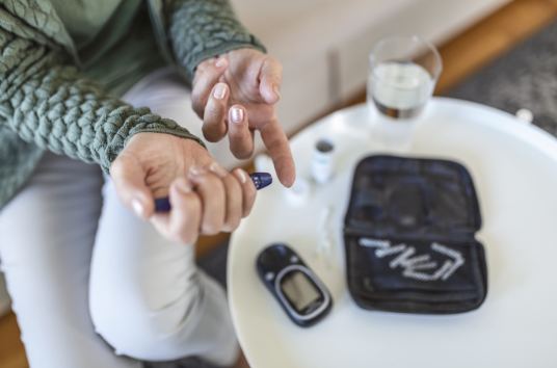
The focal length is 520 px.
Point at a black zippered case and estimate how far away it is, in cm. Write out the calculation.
Position in the image: (415, 237)
Edge pixels: (390, 156), (435, 312)
Apparent size = sqrt((435 - 390)^2 + (312 - 156)^2) = 162 px
Actual size: about 17.0 cm
Depth = focal length * actual size / apparent size = 520 * 17.0 / 162 = 54.6 cm
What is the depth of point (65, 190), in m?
0.573
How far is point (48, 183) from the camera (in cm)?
56.6
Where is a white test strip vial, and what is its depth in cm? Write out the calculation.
Position in the image: (323, 160)
Edge pixels: (320, 183), (325, 138)
Apparent size = sqrt((325 - 320)^2 + (183 - 138)^2) = 45 px
Actual size: about 5.2 cm
Depth = focal length * actual size / apparent size = 520 * 5.2 / 45 = 60.1 cm
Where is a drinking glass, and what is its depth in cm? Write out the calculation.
Position in the image: (402, 76)
Edge pixels: (390, 116), (414, 35)
Apparent size = sqrt((414 - 390)^2 + (116 - 35)^2) = 84 px
Actual size: about 9.9 cm
Depth = focal length * actual size / apparent size = 520 * 9.9 / 84 = 61.3 cm
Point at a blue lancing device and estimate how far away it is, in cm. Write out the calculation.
Position in the image: (255, 178)
Edge pixels: (155, 207), (271, 177)
Apparent size = sqrt((271 - 155)^2 + (207 - 177)^2) = 120 px
Actual size: about 9.9 cm
Depth = focal length * actual size / apparent size = 520 * 9.9 / 120 = 42.9 cm
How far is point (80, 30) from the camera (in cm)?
54.4
